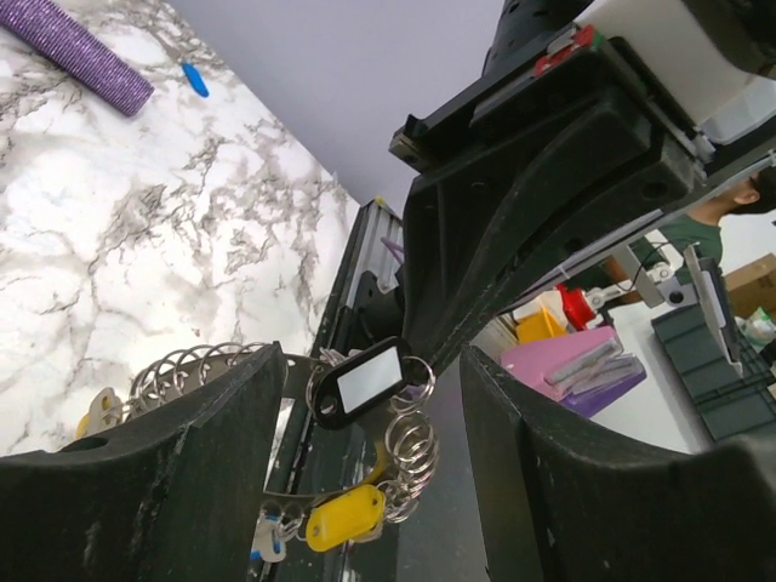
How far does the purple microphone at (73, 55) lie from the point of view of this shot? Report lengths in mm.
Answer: 403 millimetres
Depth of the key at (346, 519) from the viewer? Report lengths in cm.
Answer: 22.9 centimetres
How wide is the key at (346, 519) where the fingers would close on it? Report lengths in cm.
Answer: 2.2 centimetres
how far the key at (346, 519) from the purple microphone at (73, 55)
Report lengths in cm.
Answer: 43.9 centimetres
